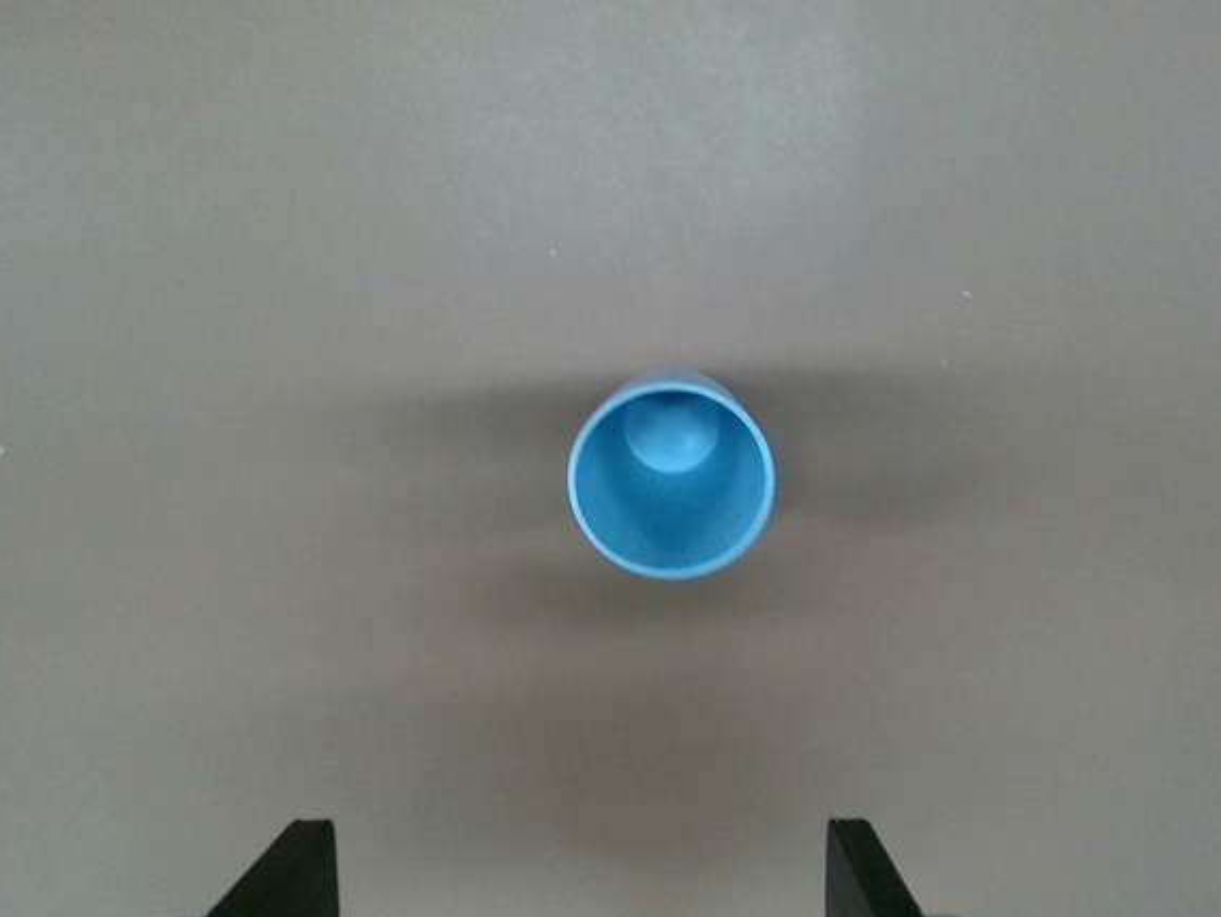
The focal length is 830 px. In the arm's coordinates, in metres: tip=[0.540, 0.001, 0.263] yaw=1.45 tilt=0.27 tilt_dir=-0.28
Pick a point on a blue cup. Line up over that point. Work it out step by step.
Blue cup: pixel (669, 461)
Spot straight below the gripper: (638, 460)
Gap right in the picture ~ 0.015 m
Gap up in the picture ~ -0.001 m
Picture right, in the arm's axes = (cos(yaw), sin(yaw)) = (cos(1.45), sin(1.45)) = (0.121, 0.993)
Picture up, in the arm's axes = (-sin(yaw), cos(yaw)) = (-0.993, 0.121)
Move = gap right * picture right + gap up * picture up = 0.015 * (0.121, 0.993) + (-0.001) * (-0.993, 0.121) = (0.003, 0.015) m
New position = tip + move = (0.540, 0.001) + (0.003, 0.015) = (0.543, 0.016) m
Distance to move = sqrt(0.003**2 + 0.015**2) = 0.015 m
Lined up already (within 0.02 m)? 0.015 < 0.02, so yes
